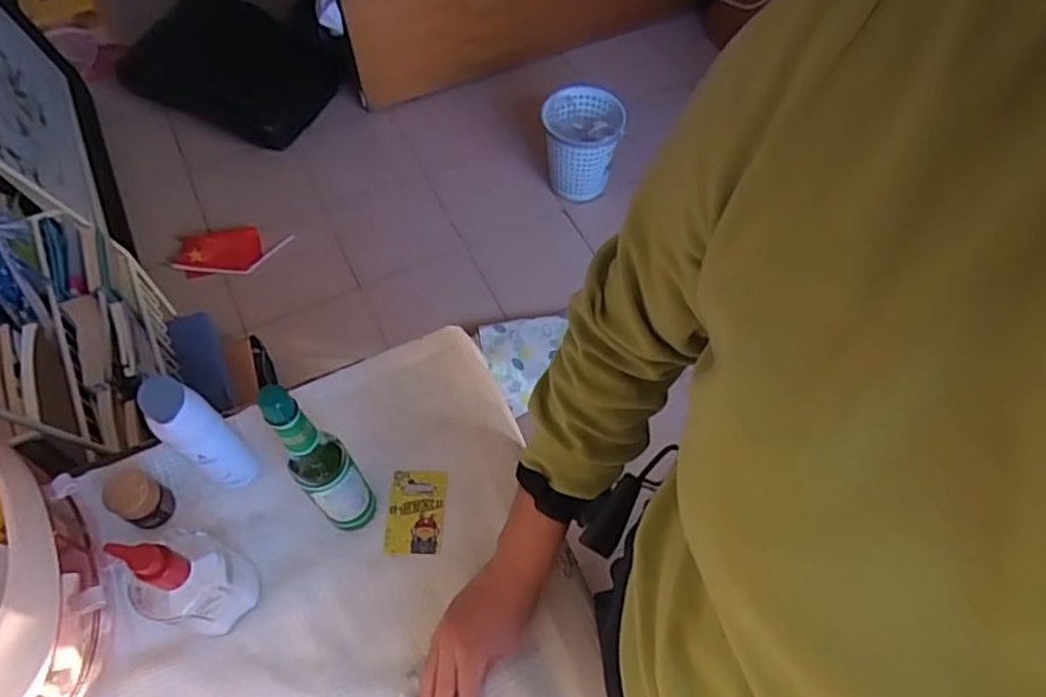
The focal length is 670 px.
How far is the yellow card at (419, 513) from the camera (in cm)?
65.7
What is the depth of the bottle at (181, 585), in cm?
54.9
